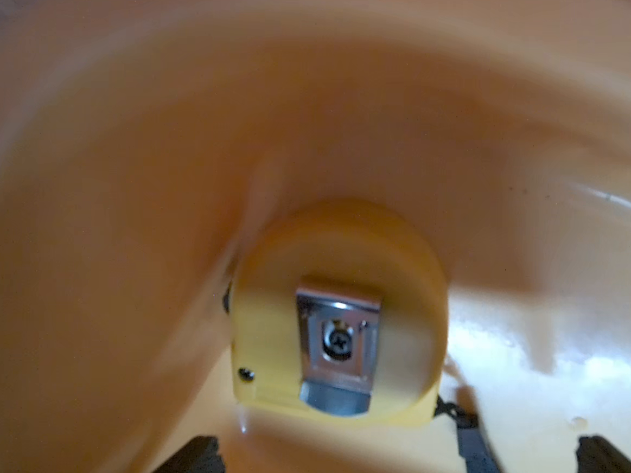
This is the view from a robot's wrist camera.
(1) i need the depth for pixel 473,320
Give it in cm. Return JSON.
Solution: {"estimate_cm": 10}
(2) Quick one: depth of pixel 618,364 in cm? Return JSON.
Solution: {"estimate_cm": 9}
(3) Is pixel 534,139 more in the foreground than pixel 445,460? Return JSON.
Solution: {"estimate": true}
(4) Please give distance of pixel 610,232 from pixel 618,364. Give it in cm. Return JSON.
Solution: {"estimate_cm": 4}
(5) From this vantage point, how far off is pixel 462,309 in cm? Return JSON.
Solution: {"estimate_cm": 10}
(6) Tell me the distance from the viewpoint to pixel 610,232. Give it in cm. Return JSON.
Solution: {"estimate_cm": 8}
